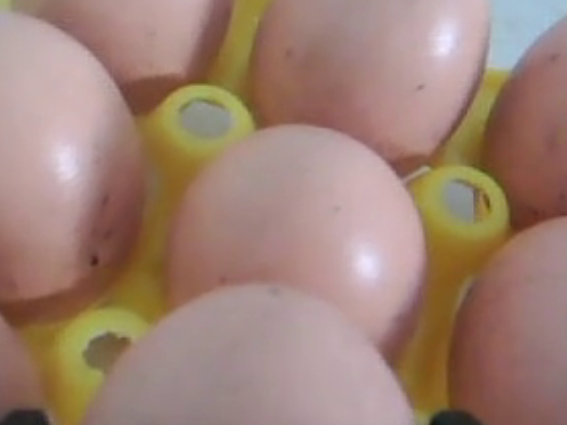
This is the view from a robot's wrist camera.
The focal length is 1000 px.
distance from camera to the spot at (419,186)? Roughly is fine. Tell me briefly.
The depth of the spot at (419,186) is 171 millimetres.
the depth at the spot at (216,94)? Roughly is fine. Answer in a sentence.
The camera sees the spot at (216,94) at a depth of 173 millimetres.
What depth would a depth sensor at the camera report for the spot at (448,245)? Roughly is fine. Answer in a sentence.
Measured from the camera, the spot at (448,245) is 163 millimetres away.
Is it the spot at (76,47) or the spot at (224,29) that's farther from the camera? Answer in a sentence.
Between the spot at (224,29) and the spot at (76,47), the one that lies farther from the camera is the spot at (224,29).
